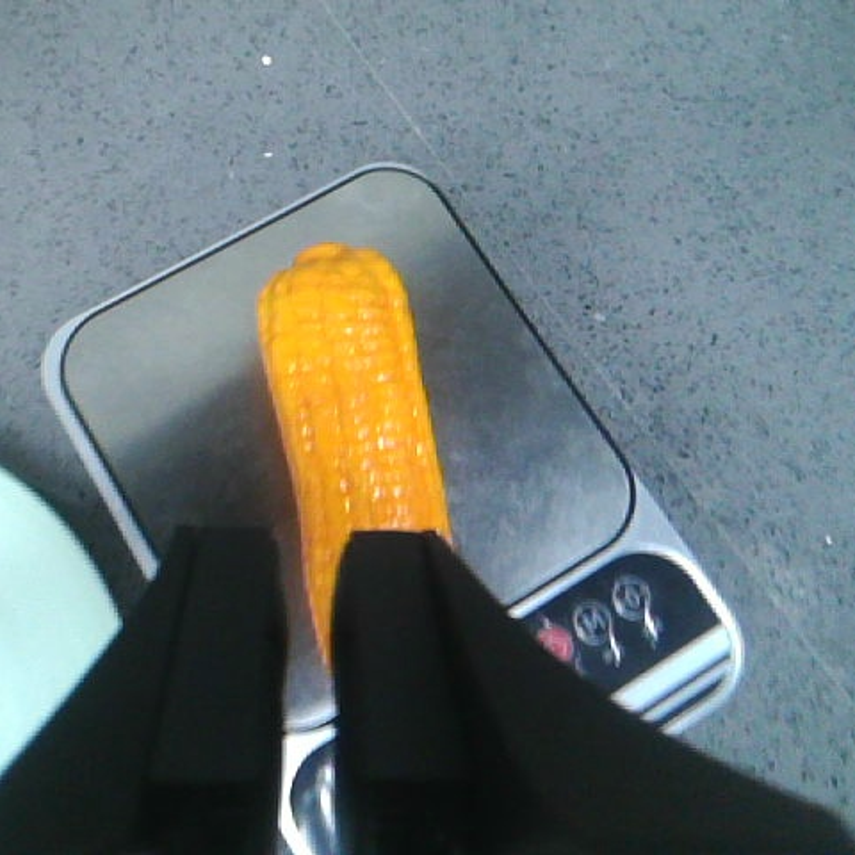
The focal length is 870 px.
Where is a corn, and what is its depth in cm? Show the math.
Location: (333, 312)
Endpoints: (287, 460), (431, 433)
Span in the image = √((431 - 287)² + (460 - 433)²) = 147 px
True span ≈ 3.9 cm
Depth = focal length × true span / span in the image = 870 × 3.9 / 147 = 23.1 cm
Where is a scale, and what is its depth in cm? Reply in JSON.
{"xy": [152, 374], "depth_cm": 26.7}
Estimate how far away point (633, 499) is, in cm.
25.7
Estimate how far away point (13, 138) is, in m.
0.324
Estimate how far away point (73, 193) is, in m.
0.319
